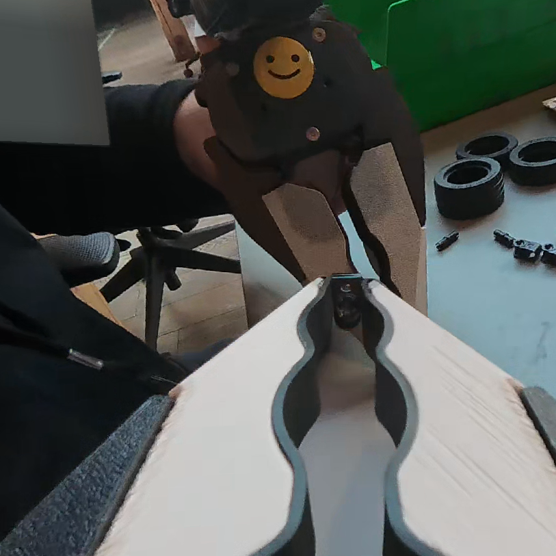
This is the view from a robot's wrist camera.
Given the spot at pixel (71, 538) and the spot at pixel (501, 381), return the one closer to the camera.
spot at pixel (71, 538)
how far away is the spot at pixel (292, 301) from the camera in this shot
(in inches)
5
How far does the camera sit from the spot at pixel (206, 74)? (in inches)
10
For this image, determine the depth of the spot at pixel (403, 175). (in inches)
10
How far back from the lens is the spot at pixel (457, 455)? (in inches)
3
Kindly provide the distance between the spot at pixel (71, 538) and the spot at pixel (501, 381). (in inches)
3
